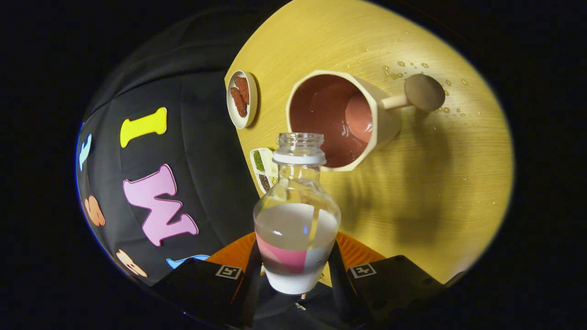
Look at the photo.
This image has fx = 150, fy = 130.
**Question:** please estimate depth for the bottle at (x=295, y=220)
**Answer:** About 8.3 centimeters from the camera.

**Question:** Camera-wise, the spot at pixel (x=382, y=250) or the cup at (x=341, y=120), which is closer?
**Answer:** The cup at (x=341, y=120) is the nearer one.

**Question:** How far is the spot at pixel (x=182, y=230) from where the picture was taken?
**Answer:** Estimated at 44.9 centimeters.

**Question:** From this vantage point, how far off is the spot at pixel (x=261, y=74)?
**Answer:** About 28.8 centimeters.

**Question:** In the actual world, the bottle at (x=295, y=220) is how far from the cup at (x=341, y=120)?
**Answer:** Roughly 15.5 centimeters.

